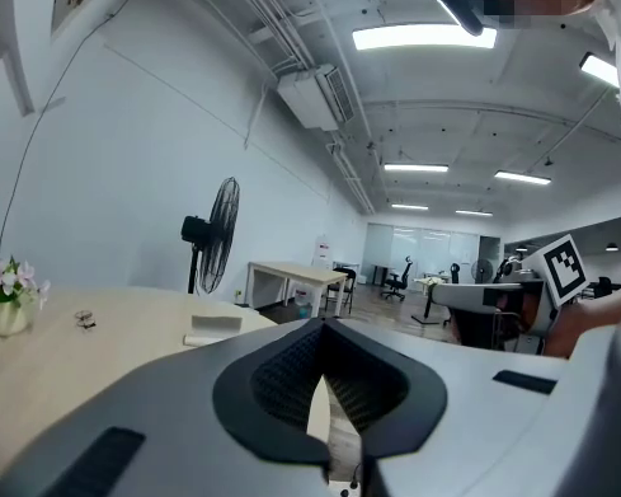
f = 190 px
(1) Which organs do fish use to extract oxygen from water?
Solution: Fish use gills to extract oxygen from water.
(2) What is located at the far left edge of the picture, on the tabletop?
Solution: Flowers in a small vase
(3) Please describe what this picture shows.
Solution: The picture shows a wide-angle view from a gripper in a bright, white-walled workspace with tables, office chairs, a black fan and long ceiling lights.
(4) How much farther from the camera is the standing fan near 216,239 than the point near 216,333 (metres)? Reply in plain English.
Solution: 0.62 m more distance.
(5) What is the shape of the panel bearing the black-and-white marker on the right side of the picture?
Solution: The panel is roughly square.
